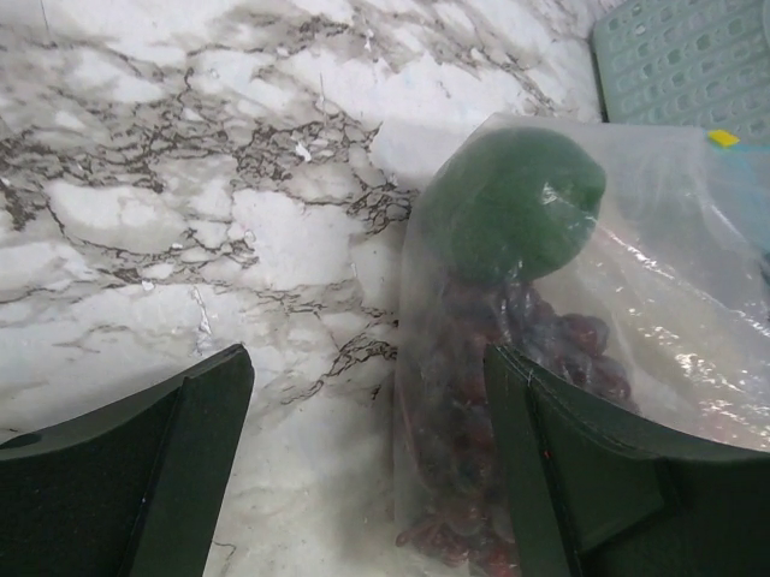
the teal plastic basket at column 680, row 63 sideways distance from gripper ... 27 centimeters to the right.
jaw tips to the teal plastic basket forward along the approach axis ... 34 centimeters.
